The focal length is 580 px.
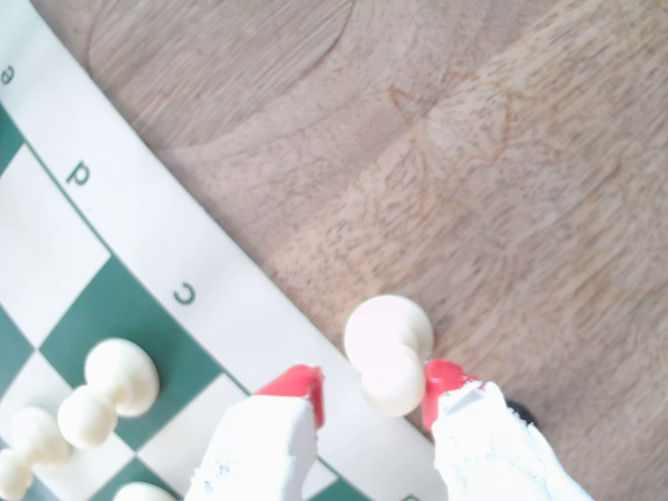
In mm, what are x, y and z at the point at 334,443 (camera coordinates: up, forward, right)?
(-45, 127, 0)

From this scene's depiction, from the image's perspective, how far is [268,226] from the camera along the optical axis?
0.394 feet

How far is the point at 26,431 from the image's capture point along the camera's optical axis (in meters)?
0.121

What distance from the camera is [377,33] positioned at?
0.370 ft

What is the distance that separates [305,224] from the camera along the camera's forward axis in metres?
0.120

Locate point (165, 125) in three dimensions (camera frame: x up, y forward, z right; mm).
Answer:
(27, 117, -37)

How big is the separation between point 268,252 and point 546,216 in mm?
60

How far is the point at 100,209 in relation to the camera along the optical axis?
119 mm

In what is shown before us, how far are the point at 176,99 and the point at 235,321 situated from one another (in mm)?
50

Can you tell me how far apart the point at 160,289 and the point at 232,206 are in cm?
2.5

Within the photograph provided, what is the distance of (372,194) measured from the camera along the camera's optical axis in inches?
4.67

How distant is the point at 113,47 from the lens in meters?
0.114

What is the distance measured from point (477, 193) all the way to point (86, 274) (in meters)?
0.090

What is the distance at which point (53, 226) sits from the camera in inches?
4.72

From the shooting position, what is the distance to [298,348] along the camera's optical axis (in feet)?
0.404

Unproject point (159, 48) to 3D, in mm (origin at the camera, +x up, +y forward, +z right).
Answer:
(45, 114, -39)

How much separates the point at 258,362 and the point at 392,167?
0.051 metres

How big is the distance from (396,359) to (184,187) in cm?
5.7
